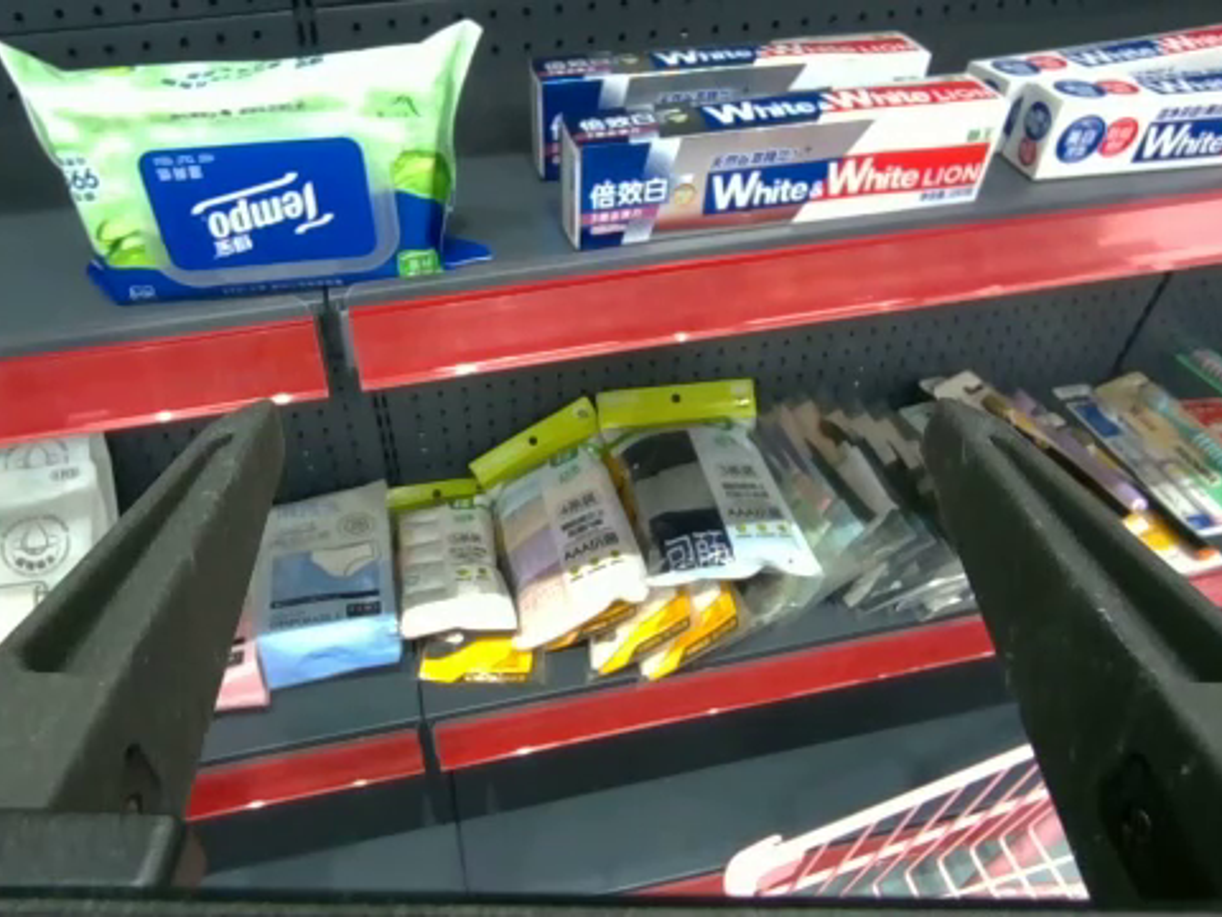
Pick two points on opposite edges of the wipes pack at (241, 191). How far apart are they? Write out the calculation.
Real span ≈ 10.1 cm
Edges: (236, 63), (245, 292)
Span in the image = sqrt((245 - 236)^2 + (292 - 63)^2) = 229 px
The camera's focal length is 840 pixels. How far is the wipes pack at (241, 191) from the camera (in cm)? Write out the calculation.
Depth = focal length * real span / span in the image = 840 * 10.1 / 229 = 37.0 cm
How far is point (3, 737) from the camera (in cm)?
7.3
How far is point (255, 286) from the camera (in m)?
0.408
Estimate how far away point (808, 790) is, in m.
0.990
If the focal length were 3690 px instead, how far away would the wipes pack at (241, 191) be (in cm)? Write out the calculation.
Depth = focal length * real span / span in the image = 3690 * 10.1 / 229 = 162.7 cm
